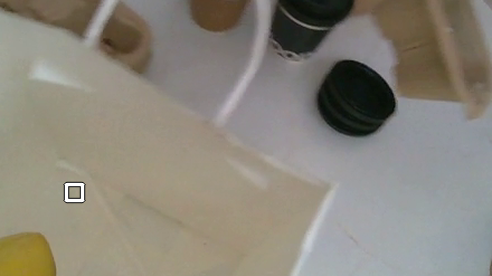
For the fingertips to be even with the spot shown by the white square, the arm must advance 10.9 inches.
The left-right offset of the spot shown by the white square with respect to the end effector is 7.6 inches to the left.
